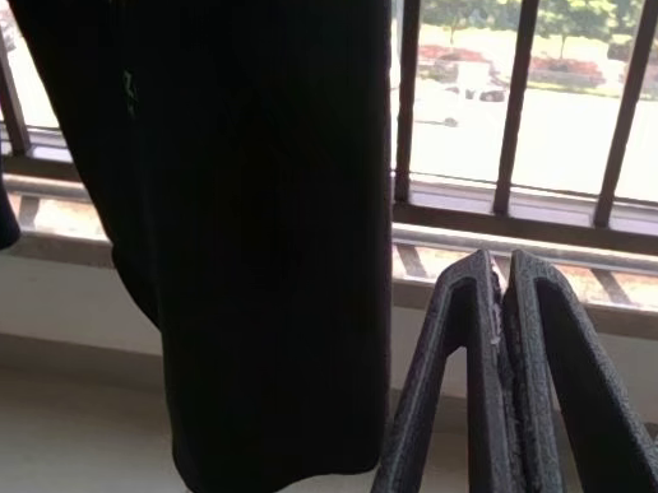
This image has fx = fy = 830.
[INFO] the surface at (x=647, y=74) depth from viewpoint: 0.942m.
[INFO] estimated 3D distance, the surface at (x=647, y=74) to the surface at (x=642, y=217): 0.181m.
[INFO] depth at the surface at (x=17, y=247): 1.110m.
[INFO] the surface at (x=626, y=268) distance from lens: 1.022m.
